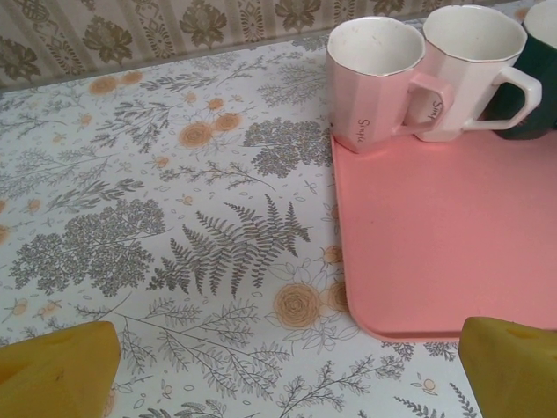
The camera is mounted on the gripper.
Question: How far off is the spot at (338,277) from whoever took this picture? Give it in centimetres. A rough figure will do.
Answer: approximately 30 cm

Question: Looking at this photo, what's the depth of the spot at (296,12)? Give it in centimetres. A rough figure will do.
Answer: approximately 51 cm

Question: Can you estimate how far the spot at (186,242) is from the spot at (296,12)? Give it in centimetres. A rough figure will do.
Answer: approximately 39 cm

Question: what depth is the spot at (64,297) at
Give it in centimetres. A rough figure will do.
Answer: approximately 32 cm

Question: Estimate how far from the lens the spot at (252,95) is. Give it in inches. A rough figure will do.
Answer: approximately 17 in

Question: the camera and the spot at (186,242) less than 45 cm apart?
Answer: yep

